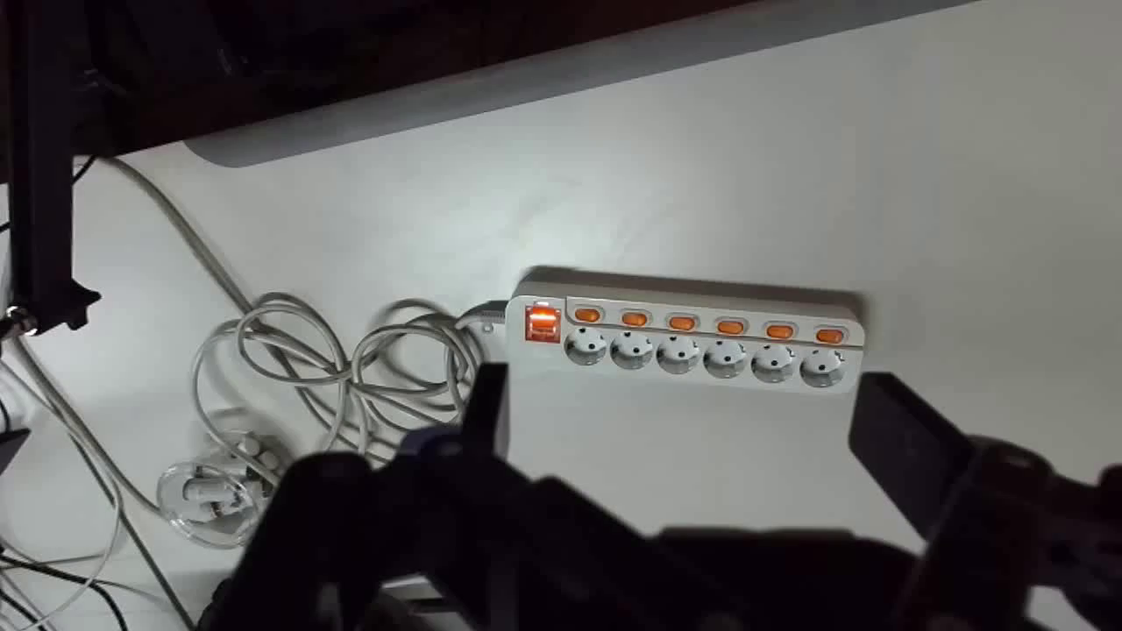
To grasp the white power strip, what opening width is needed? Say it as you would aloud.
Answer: nine centimetres
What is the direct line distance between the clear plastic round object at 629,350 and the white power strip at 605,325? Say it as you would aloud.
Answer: four centimetres
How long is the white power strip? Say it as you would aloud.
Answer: thirty-one centimetres
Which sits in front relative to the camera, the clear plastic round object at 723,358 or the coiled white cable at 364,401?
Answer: the clear plastic round object
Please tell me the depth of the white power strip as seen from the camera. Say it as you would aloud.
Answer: fifty-eight centimetres
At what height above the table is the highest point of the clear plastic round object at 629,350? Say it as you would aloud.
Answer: three centimetres
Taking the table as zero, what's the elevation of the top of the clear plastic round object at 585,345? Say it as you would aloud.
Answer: three centimetres
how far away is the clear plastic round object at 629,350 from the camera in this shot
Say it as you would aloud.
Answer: sixty centimetres
